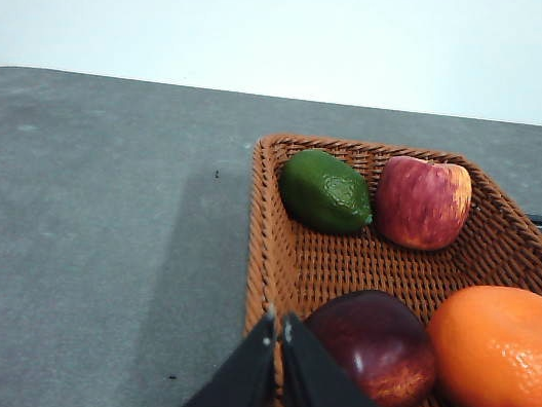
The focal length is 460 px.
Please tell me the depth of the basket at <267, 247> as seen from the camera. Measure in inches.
10.3 inches
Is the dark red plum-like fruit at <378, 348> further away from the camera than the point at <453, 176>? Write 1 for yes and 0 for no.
0
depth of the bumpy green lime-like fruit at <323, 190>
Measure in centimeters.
35.3 centimeters
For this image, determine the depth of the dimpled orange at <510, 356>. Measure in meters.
0.207 meters
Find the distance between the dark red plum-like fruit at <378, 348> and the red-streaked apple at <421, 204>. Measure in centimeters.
16.2 centimeters
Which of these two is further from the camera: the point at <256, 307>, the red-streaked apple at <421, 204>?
the red-streaked apple at <421, 204>
